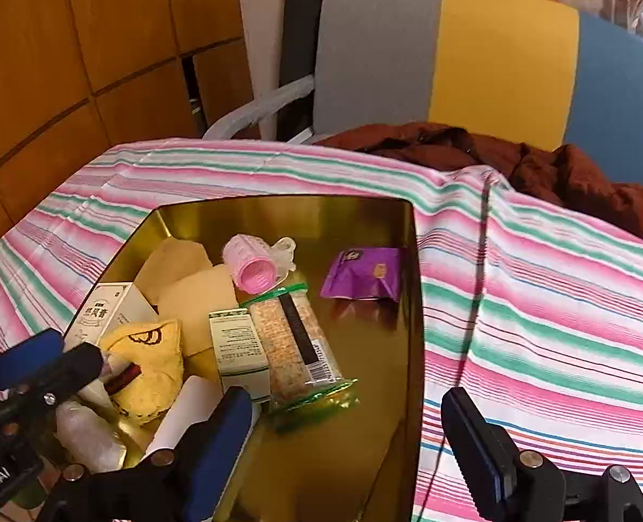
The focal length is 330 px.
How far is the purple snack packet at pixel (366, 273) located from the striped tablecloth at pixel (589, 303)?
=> Just about 23.2 centimetres.
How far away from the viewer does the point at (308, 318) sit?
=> It's about 23.9 centimetres away.
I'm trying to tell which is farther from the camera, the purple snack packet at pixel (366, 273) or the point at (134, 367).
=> The purple snack packet at pixel (366, 273) is farther.
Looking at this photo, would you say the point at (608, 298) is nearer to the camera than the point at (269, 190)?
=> Yes
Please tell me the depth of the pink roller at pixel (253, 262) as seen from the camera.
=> Close to 26.1 centimetres.
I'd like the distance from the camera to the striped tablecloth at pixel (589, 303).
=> Depth: 24.7 centimetres.
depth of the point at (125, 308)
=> Close to 23.3 centimetres.
